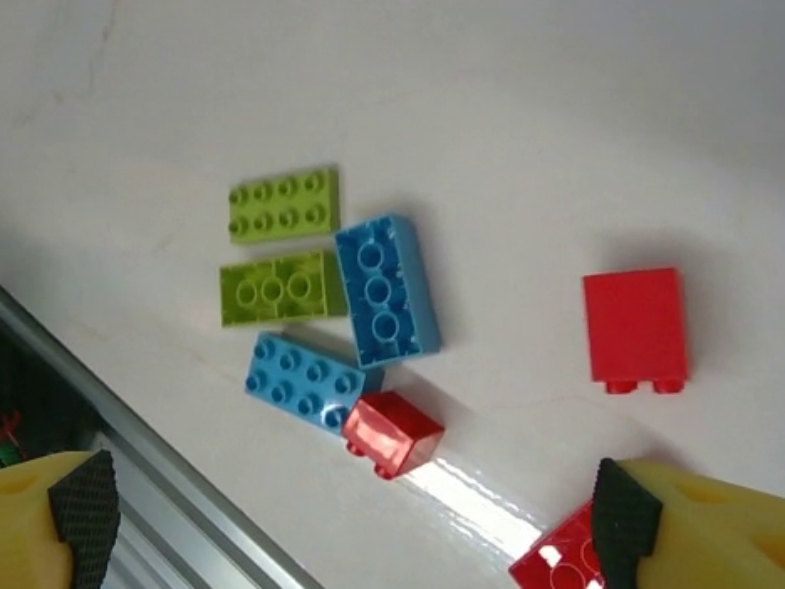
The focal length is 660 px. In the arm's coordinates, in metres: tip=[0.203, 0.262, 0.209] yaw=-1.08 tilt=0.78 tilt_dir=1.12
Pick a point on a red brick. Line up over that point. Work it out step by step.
Red brick: pixel (633, 328)
Spot straight below the gripper: (598, 396)
Gap right in the image ≈ 0.018 m
Gap up in the image ≈ 0.025 m
Image right, in the arm's axes = (cos(yaw), sin(yaw)) = (cos(-1.08), sin(-1.08)) = (0.471, -0.882)
Image up, in the arm's axes = (-sin(yaw), cos(yaw)) = (0.882, 0.471)
Move = gap right × image right + gap up × image up = 0.018 × (0.471, -0.882) + 0.025 × (0.882, 0.471) = (0.031, -0.004) m
Target = tip + move = (0.203, 0.262) + (0.031, -0.004) = (0.234, 0.258) m
Length of the move = √(0.031² + (-0.004)²) = 0.031 m
Lined up already (within 0.02 m)? 0.031 ≥ 0.02, so no
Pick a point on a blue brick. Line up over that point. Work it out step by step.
Blue brick: pixel (389, 291)
Spot straight below the gripper: (598, 396)
Gap right in the image ≈ -0.082 m
Gap up in the image ≈ 0.042 m
Image right, in the arm's axes = (cos(yaw), sin(yaw)) = (cos(-1.08), sin(-1.08)) = (0.471, -0.882)
Image up, in the arm's axes = (-sin(yaw), cos(yaw)) = (0.882, 0.471)
Move = gap right × image right + gap up × image up = -0.082 × (0.471, -0.882) + 0.042 × (0.882, 0.471) = (-0.002, 0.092) m
Target = tip + move = (0.203, 0.262) + (-0.002, 0.092) = (0.201, 0.354) m
Length of the move = √((-0.002)² + 0.092²) = 0.092 m
Lined up already (within 0.02 m)? 0.092 ≥ 0.02, so no
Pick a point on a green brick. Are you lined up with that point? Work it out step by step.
Green brick: pixel (284, 203)
Spot straight below the gripper: (598, 396)
Gap right in the image ≈ -0.148 m
Gap up in the image ≈ 0.090 m
Image right, in the arm's axes = (cos(yaw), sin(yaw)) = (cos(-1.08), sin(-1.08)) = (0.471, -0.882)
Image up, in the arm's axes = (-sin(yaw), cos(yaw)) = (0.882, 0.471)
Move = gap right × image right + gap up × image up = -0.148 × (0.471, -0.882) + 0.090 × (0.882, 0.471) = (0.010, 0.173) m
Target = tip + move = (0.203, 0.262) + (0.010, 0.173) = (0.213, 0.435) m
Length of the move = √(0.010² + 0.173²) = 0.173 m
Lined up (within 0.02 m)? 0.173 ≥ 0.02, so no
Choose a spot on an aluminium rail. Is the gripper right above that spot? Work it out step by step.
Aluminium rail: pixel (148, 435)
Spot straight below the gripper: (598, 396)
Gap right in the image ≈ -0.254 m
Gap up in the image ≈ -0.036 m
Image right, in the arm's axes = (cos(yaw), sin(yaw)) = (cos(-1.08), sin(-1.08)) = (0.471, -0.882)
Image up, in the arm's axes = (-sin(yaw), cos(yaw)) = (0.882, 0.471)
Move = gap right × image right + gap up × image up = -0.254 × (0.471, -0.882) + (-0.036) × (0.882, 0.471) = (-0.151, 0.207) m
Target = tip + move = (0.203, 0.262) + (-0.151, 0.207) = (0.052, 0.469) m
Length of the move = √((-0.151)² + 0.207²) = 0.256 m
Lined up (within 0.02 m)? 0.256 ≥ 0.02, so no
